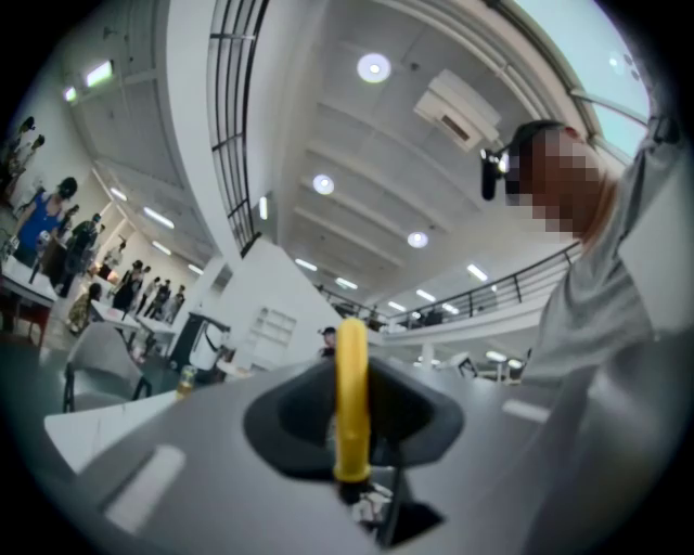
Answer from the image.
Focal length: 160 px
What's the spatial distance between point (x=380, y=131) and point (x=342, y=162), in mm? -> 1424 mm
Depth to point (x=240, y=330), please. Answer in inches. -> 135 in
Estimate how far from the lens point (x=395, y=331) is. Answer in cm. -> 684 cm
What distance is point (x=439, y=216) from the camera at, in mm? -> 5197 mm
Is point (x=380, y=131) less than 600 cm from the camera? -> Yes
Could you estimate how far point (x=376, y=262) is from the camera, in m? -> 8.11 m
